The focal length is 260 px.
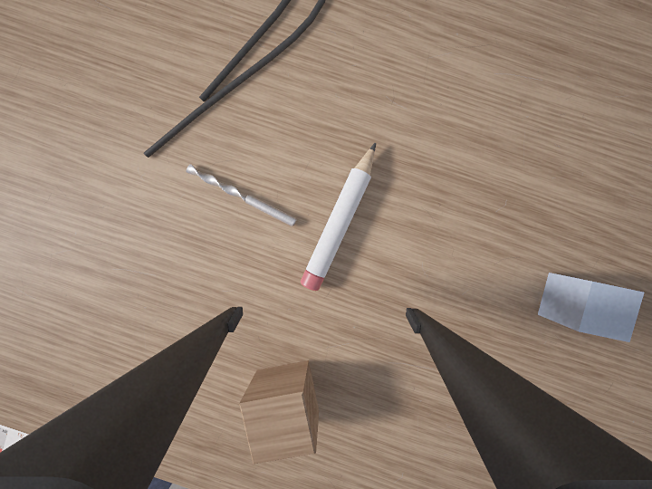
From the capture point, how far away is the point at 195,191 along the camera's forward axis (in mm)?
183

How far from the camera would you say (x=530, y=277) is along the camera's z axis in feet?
0.596

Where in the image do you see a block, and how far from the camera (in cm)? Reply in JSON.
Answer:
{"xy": [281, 413], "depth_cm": 15.1}

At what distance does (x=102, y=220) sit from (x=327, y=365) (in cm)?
19.1

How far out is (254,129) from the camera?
0.589 feet

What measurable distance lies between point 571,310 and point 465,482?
5.75 inches

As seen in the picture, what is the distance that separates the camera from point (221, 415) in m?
0.192

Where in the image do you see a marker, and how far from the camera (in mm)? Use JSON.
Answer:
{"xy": [339, 222], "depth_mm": 168}

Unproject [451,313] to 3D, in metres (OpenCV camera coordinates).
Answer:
(0.088, 0.049, 0.184)

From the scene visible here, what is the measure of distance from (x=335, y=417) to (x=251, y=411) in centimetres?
7.0

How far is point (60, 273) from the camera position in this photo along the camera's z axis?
18.9cm

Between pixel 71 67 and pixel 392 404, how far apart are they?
32.6cm

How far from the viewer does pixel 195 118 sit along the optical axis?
0.178 metres

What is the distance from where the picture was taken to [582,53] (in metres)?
0.172

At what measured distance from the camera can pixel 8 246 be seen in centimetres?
18.8

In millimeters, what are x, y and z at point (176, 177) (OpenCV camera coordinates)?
(-105, -47, 183)
